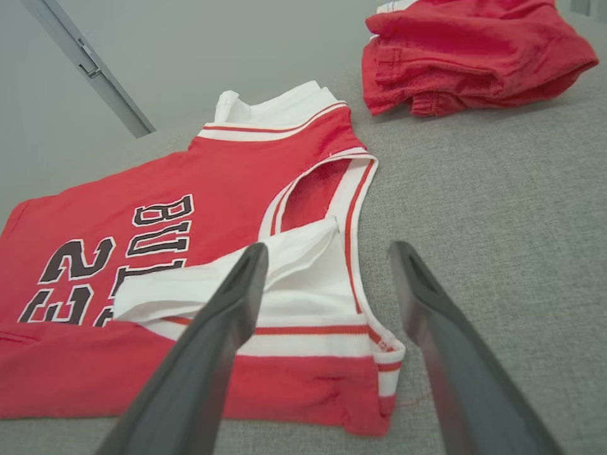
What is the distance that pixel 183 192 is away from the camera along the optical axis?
0.267 metres

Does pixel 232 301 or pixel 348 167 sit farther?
pixel 348 167

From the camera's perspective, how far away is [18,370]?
0.656ft

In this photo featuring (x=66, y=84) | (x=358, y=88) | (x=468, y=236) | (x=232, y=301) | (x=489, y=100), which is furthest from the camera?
(x=66, y=84)

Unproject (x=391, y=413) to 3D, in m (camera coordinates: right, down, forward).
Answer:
(0.036, 0.076, 0.125)

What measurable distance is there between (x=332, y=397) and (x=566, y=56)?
229 mm

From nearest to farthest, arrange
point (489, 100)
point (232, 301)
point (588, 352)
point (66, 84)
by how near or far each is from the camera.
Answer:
1. point (232, 301)
2. point (588, 352)
3. point (489, 100)
4. point (66, 84)

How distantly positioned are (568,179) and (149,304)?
23.3 centimetres

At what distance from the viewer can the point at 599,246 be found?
13.2 centimetres

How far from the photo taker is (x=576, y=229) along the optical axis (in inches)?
5.55

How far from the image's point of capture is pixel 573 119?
18.0 cm

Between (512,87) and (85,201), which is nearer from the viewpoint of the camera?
(512,87)

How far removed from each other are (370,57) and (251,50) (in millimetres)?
461

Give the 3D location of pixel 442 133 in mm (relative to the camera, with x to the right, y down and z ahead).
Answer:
(97, -66, 212)

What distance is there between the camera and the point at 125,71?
70.3cm

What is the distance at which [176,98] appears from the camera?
0.737m

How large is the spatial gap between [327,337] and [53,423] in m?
0.198

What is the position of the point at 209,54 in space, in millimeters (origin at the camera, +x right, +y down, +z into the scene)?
(-194, -360, 650)

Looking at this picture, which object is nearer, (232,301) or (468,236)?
(232,301)

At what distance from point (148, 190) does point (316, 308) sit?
227 millimetres

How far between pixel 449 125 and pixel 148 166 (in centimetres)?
28.8

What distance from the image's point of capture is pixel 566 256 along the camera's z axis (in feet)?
0.445

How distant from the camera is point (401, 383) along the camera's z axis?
5.21 inches
